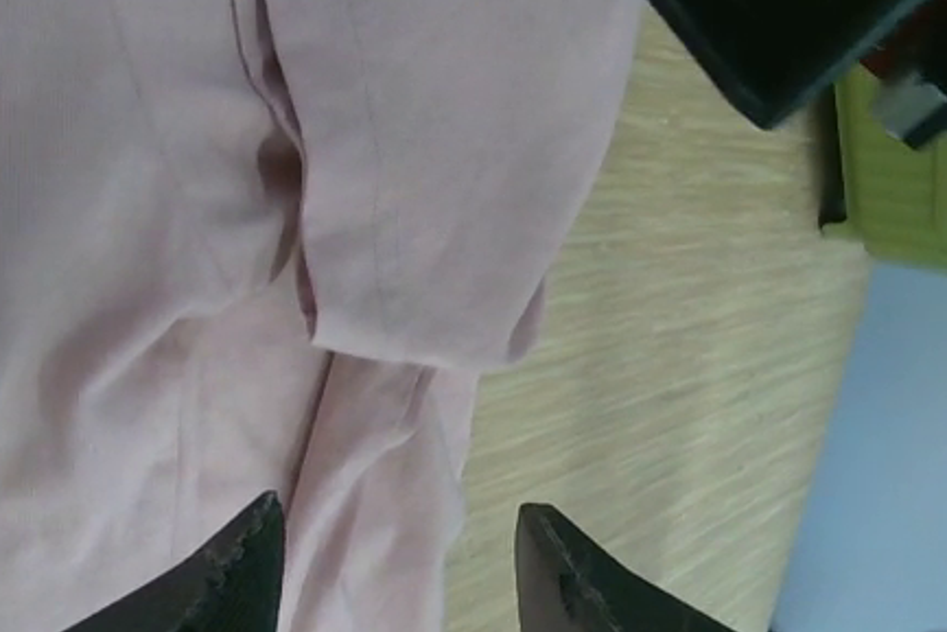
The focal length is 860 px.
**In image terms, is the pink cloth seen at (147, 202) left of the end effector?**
yes

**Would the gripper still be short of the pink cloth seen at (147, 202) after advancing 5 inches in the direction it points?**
no

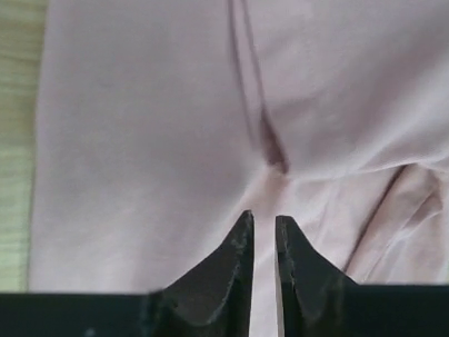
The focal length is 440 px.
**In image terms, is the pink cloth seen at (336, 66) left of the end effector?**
no

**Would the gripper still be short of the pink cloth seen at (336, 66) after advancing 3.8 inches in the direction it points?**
no

